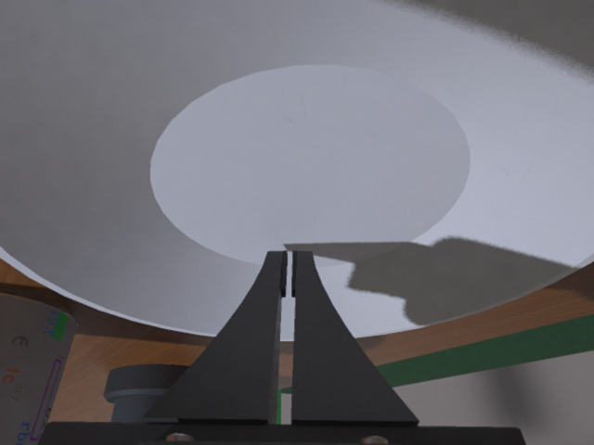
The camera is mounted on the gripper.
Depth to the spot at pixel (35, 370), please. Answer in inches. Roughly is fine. 6in
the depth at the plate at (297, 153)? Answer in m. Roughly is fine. 0.08m
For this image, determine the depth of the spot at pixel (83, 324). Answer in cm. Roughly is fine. 19cm
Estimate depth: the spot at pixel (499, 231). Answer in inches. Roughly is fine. 4in
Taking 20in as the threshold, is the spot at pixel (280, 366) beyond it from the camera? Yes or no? No
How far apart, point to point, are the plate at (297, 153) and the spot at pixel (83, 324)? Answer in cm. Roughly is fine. 17cm
